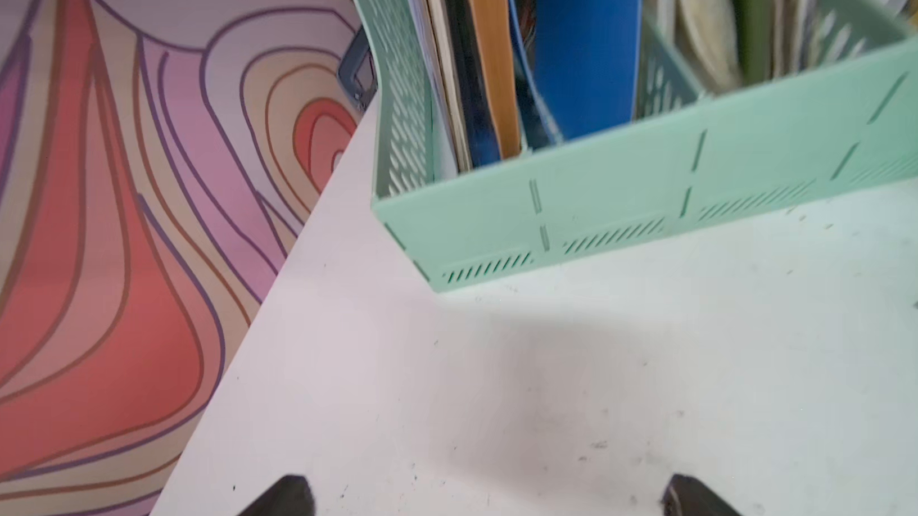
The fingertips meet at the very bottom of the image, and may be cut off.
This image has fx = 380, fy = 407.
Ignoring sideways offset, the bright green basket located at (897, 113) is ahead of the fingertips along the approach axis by 12.8 cm.
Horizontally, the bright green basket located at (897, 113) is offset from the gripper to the right.
